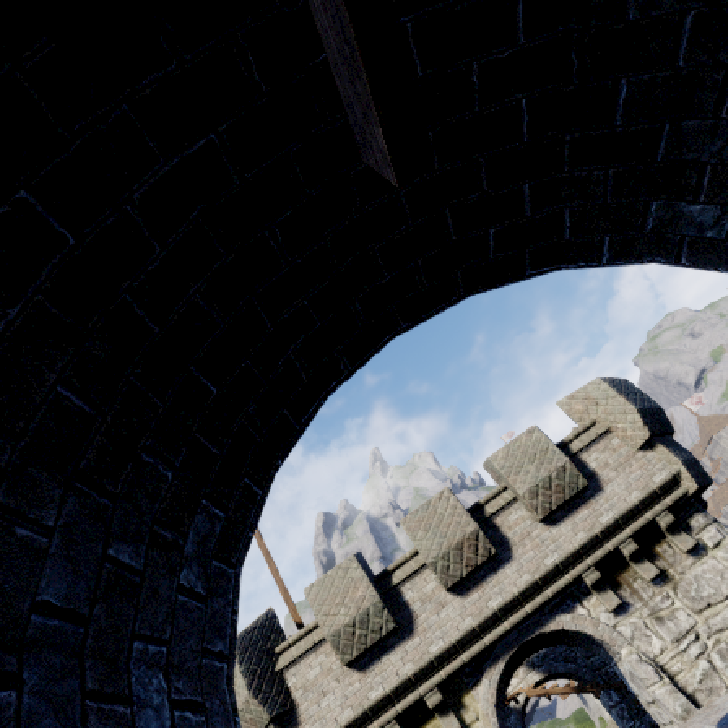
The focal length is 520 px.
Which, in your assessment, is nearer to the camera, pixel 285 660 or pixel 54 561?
pixel 54 561

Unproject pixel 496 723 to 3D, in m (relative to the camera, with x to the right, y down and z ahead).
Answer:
(2.55, 6.92, 9.11)

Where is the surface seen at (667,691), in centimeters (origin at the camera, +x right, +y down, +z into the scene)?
(553, 598, 846)

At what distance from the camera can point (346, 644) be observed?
1018 cm

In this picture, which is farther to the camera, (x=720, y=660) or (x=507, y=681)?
(x=507, y=681)

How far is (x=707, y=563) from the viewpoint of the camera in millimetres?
9633

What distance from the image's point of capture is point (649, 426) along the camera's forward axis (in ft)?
35.9

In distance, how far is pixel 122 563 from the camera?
149 cm

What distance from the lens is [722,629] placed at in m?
8.89

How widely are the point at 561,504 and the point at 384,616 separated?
175 inches

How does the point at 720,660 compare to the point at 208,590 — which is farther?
the point at 720,660

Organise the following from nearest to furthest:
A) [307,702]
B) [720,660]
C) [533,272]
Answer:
[533,272], [720,660], [307,702]

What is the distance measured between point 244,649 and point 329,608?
2044mm

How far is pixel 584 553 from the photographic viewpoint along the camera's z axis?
1015 cm

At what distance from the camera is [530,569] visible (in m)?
10.2

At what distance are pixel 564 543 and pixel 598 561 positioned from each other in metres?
0.75

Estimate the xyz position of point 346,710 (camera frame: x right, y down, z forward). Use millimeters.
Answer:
(-314, 6943, 9756)

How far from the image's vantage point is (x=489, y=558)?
1043 centimetres

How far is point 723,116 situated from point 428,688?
10.7 meters

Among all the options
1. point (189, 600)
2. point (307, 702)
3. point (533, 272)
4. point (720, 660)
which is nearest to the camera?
point (189, 600)

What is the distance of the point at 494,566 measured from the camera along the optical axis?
10.5 meters

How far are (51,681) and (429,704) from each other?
10418 mm

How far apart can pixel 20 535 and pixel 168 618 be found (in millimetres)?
569
